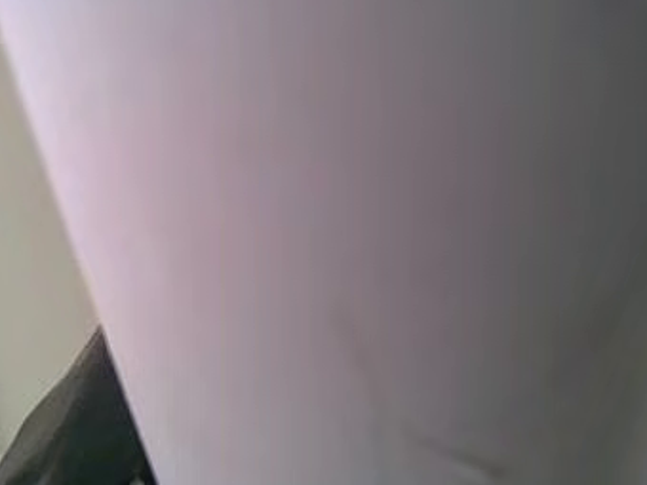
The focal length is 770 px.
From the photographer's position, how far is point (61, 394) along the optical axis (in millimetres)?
69

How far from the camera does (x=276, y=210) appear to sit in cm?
5.5

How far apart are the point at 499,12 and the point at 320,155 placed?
15 millimetres

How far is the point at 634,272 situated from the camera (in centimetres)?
5.5

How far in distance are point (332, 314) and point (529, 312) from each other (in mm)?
14

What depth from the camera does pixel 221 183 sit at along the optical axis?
55 millimetres

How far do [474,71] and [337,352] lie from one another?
23 millimetres

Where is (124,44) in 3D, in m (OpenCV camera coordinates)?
(-0.014, -0.014, 0.053)

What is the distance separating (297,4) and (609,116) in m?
0.021

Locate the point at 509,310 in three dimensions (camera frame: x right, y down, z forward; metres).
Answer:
(0.013, 0.005, 0.056)

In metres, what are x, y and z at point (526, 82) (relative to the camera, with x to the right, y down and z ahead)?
(0.013, -0.010, 0.048)

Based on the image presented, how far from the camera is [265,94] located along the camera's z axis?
5.1 cm

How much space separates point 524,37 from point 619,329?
0.024 metres

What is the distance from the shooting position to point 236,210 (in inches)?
2.18

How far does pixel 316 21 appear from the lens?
48 mm

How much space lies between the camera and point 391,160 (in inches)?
2.02

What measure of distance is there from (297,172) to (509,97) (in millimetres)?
15

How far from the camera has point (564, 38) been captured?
0.152ft
